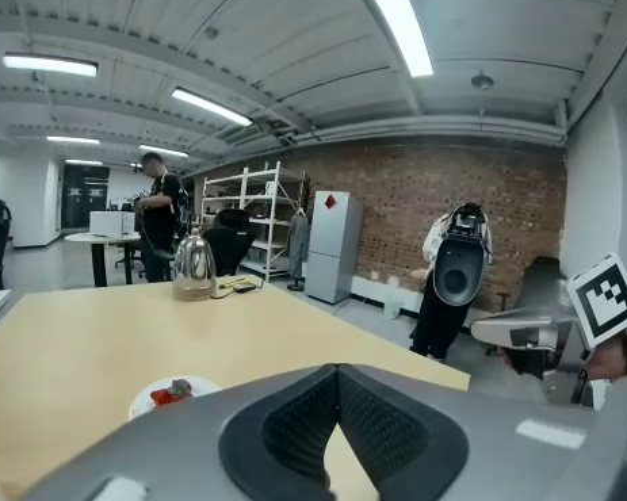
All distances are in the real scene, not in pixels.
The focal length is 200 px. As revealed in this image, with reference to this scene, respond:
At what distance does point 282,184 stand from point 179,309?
3628 mm

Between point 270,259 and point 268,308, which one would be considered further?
point 270,259

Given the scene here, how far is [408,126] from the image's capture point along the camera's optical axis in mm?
2213

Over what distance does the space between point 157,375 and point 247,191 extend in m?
4.707

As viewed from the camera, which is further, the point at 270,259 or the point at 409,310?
the point at 270,259

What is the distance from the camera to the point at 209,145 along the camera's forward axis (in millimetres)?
4542

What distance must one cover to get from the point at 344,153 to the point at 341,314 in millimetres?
2489

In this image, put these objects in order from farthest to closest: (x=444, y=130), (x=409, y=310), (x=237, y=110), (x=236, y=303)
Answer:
(x=237, y=110) → (x=409, y=310) → (x=444, y=130) → (x=236, y=303)

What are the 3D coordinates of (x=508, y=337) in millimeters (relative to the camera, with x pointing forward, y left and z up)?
(153, -211, -93)

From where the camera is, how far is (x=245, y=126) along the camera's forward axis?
3.397 m

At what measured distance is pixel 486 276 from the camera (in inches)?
78.03

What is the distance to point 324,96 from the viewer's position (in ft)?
8.238

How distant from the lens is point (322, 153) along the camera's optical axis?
3.404 meters

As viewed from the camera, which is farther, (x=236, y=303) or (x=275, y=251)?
(x=275, y=251)

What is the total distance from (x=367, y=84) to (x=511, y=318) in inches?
113.31

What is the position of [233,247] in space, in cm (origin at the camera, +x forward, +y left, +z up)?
(143.1, 57.1, 2.9)

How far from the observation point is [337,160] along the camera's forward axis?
322.8 cm

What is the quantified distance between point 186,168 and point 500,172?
7.475m

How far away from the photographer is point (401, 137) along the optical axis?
2590mm

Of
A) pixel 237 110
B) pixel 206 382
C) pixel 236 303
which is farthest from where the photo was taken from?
pixel 237 110

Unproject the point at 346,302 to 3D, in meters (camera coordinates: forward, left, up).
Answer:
(2.869, -0.467, -0.757)

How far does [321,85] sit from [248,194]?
9.345 ft

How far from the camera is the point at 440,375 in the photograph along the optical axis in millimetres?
359
